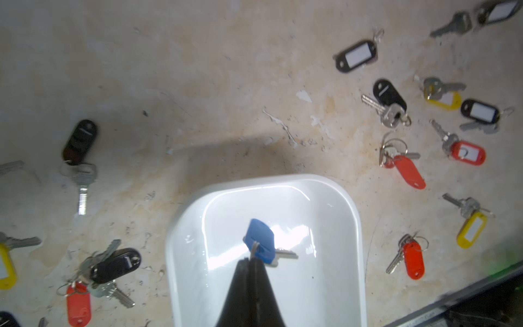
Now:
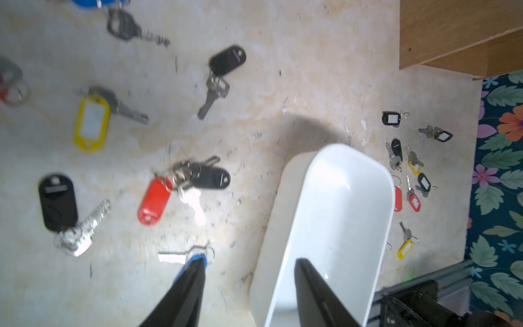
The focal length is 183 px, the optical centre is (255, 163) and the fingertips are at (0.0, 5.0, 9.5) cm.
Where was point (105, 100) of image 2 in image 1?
out of view
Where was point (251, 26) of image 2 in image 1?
[88, 88]
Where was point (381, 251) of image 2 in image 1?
[358, 283]
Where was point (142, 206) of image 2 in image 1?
[69, 313]
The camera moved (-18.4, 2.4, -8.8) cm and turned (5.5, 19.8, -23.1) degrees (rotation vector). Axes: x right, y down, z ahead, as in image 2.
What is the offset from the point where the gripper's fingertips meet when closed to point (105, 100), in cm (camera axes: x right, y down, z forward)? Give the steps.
In image 1: out of view, so can't triangulate
Depth ≈ 17.2 cm
Right of the camera ≈ -14.1 cm
Down from the camera ≈ -5.6 cm
From the fingertips = (right, down, depth) − fingertips = (-14.1, -5.6, 17.2) − (0.0, 5.0, 9.5) = (-14.1, -10.6, 7.7) cm
Between the fingers? no
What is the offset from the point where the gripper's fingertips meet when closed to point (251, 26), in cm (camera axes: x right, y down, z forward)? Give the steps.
In image 1: (88, 88)
Lens distortion: small
Without the rotation = (88, 88) rotated by (-5.5, -19.8, 23.1) degrees = (5, -19)
Parallax in x = 5 − 251 = -246 px
Pixels from centre = 5 − 255 = -250 px
Depth = (focal length × move right − pixels from centre × move ahead) ÷ parallax = (183 × (-18.4) − (-250) × (-8.8)) ÷ (-246) = (-3367.2 − 2200) ÷ (-246) = -5567.2 ÷ (-246) = 22.6 cm
Right of the camera ≈ -0.5 cm
Down from the camera ≈ -15.9 cm
From the fingertips = (right, down, depth) − fingertips = (-0.5, -15.9, 22.6) − (0.0, 5.0, 9.5) = (-0.5, -20.9, 13.1) cm
Between the fingers? no
